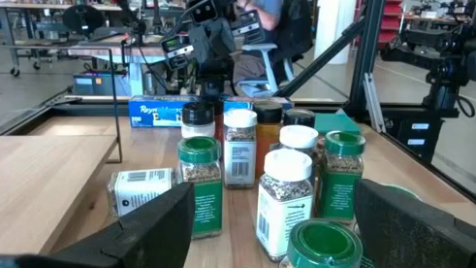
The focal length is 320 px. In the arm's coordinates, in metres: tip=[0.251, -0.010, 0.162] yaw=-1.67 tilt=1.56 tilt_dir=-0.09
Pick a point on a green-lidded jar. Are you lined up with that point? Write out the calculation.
Green-lidded jar: at (198, 149)
Going straight down, the gripper lands: below the picture
Offset right in the picture: about -0.059 m
Offset up in the picture: about 0.196 m
Picture right, in the arm's axes = (cos(yaw), sin(yaw)) = (cos(-1.67), sin(-1.67)) = (-0.099, -0.995)
Picture up, in the arm's axes = (-sin(yaw), cos(yaw)) = (0.995, -0.099)
Move = offset right * picture right + offset up * picture up = -0.059 * (-0.099, -0.995) + 0.196 * (0.995, -0.099) = (0.201, 0.039) m
Goal = tip + move = (0.251, -0.010) + (0.201, 0.039) = (0.452, 0.029) m
Distance to move = sqrt(0.201^2 + 0.039^2) = 0.205 m
Lined up (within 0.02 m)? 0.205 >= 0.02, so no
